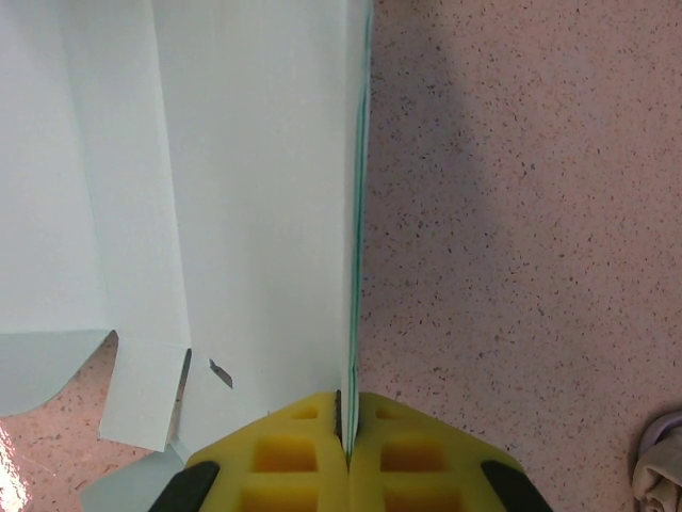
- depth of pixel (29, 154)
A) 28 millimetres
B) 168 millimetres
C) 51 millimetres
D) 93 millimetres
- B) 168 millimetres
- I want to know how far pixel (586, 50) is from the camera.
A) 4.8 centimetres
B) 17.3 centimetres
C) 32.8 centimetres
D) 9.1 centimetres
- C) 32.8 centimetres
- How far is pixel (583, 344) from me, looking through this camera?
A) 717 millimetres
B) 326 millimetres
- B) 326 millimetres
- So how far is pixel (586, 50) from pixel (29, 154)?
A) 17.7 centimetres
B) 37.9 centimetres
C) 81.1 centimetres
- B) 37.9 centimetres
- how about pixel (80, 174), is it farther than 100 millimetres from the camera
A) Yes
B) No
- A) Yes
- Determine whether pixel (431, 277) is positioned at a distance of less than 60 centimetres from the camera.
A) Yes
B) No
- A) Yes
